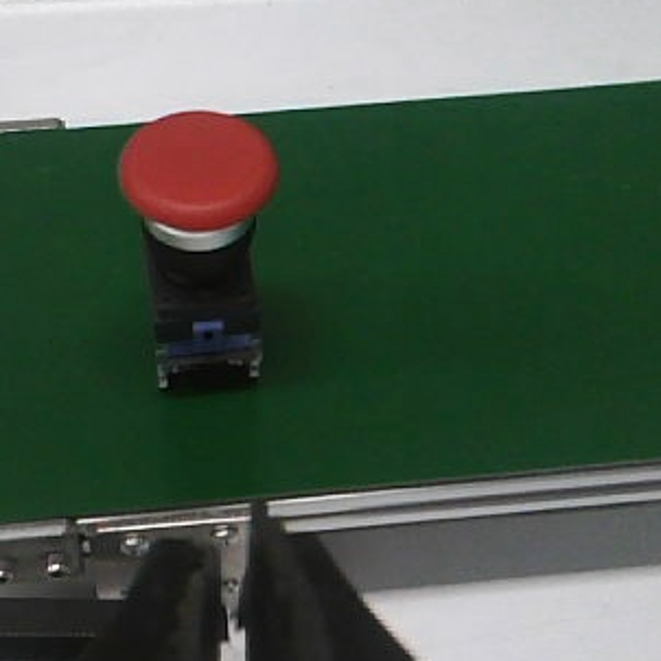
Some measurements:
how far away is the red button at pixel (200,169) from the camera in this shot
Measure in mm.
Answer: Depth: 254 mm.
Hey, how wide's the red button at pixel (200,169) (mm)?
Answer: Something like 37 mm.
